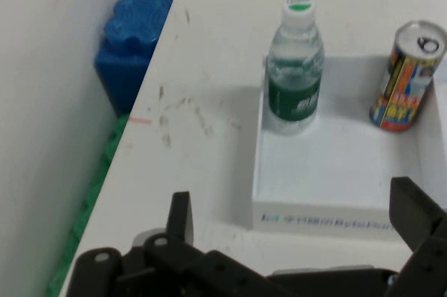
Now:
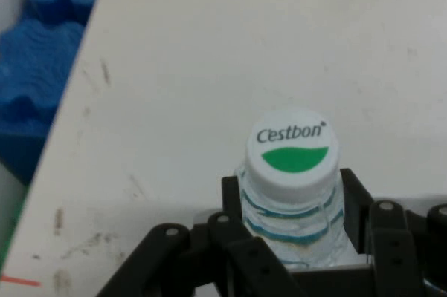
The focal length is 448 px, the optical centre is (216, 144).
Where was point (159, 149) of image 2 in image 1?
[220, 57]
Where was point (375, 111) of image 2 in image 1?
[358, 38]
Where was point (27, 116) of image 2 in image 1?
[133, 52]
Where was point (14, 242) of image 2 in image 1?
[136, 101]
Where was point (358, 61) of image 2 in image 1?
[349, 11]
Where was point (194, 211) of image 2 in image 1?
[240, 89]
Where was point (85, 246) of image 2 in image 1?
[177, 104]
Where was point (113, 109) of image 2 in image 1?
[192, 36]
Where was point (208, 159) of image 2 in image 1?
[250, 63]
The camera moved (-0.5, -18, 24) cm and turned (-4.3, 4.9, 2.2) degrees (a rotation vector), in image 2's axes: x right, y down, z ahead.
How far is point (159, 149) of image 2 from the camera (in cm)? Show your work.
Match in image 1: (220, 57)
Lens distortion: small
Without the rotation = (220, 57) rotated by (4.3, -4.9, -2.2) degrees = (177, 22)
Disparity in y = 22 - 149 = -127 px
Pixels from centre = 22 - 144 = -122 px
Depth = (focal length * move down - pixels from centre * move ahead) / disparity = (448 * (-18) - (-122) * 24) / (-127) = (-8064 - (-2928)) / (-127) = -5136 / (-127) = 40.4 cm
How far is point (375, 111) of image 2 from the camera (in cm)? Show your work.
Match in image 1: (358, 38)
Lens distortion: small
Without the rotation = (358, 38) rotated by (4.3, -4.9, -2.2) degrees = (315, 0)
Disparity in y = 0 - 111 = -111 px
Pixels from centre = 0 - 144 = -144 px
Depth = (focal length * move down - pixels from centre * move ahead) / disparity = (448 * (-18) - (-144) * 24) / (-111) = (-8064 - (-3456)) / (-111) = -4608 / (-111) = 41.5 cm
